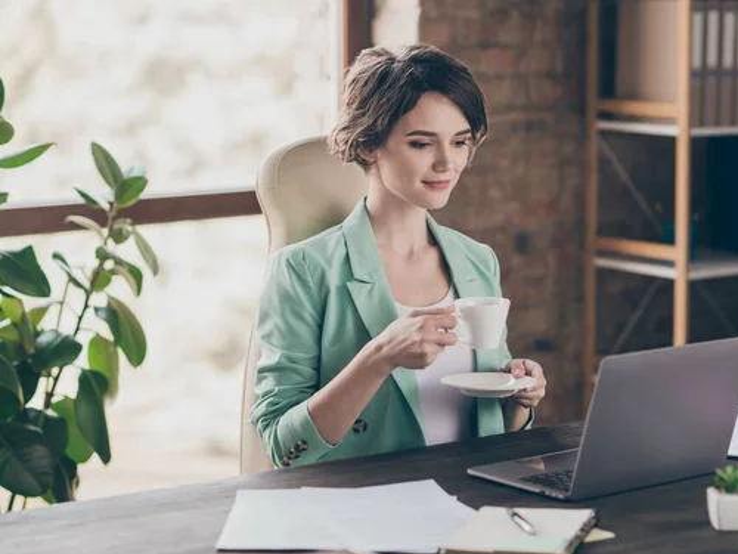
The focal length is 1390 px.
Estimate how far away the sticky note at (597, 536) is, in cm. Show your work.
Edge pixels: (584, 539), (615, 534)
Physical size ≈ 3.6 cm
Size in the image = √((615 - 584)² + (539 - 534)²) = 31 px
Distance from the camera = focal length · physical size / size in the image = 1390 · 3.6 / 31 = 161.4 cm
